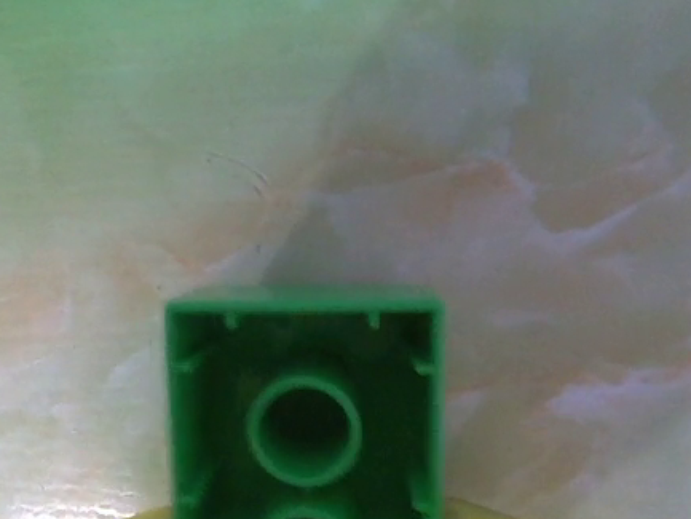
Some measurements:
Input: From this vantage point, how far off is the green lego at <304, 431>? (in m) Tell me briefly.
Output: Maybe 0.079 meters.
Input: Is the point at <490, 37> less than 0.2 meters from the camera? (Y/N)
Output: Y
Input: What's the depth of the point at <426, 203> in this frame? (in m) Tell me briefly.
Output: Depth: 0.091 meters.
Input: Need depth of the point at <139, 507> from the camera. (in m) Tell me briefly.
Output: I'd estimate 0.096 meters.
